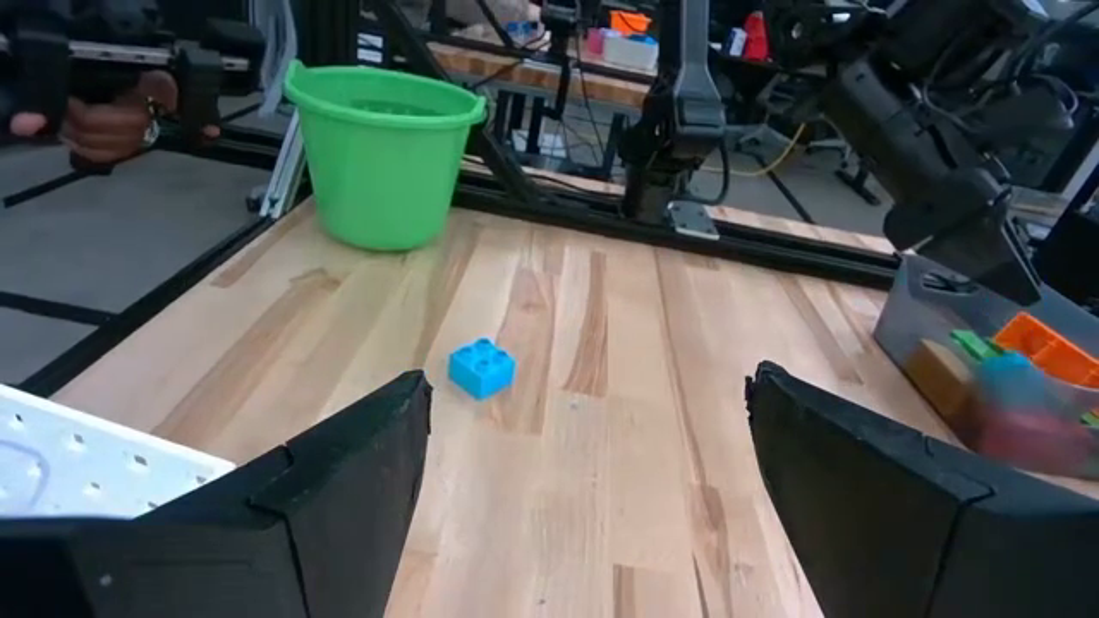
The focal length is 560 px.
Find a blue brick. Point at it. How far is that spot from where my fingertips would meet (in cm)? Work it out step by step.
Where the fingertips would meet: at (600, 400), depth: about 10.9 cm
Blue brick: at (483, 366), depth: about 36.5 cm
Ahead = object depth - fingertip depth = 36.5 - 10.9 = 25.6 cm
Right of the fingertips: about -5.1 cm
Down from the fingertips: about 2.2 cm
Total distance = sqrt(ahead^2 + right^2 + down^2) = sqrt(25.6^2 + (-5.1)^2 + 2.2^2) = 26.2 cm
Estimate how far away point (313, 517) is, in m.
0.063
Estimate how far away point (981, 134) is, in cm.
37.8
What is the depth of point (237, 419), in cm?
31.6
